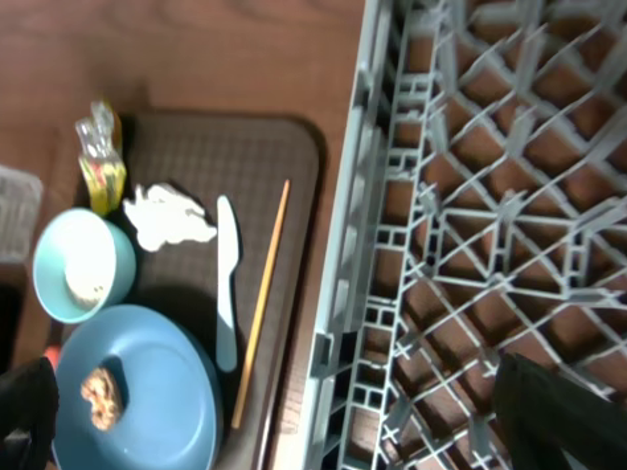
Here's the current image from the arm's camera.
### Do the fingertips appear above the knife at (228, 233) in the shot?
No

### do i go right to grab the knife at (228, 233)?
No

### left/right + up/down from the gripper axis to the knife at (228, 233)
Left: 5.3 cm / down: 10.6 cm

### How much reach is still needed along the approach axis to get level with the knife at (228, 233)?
32.2 cm

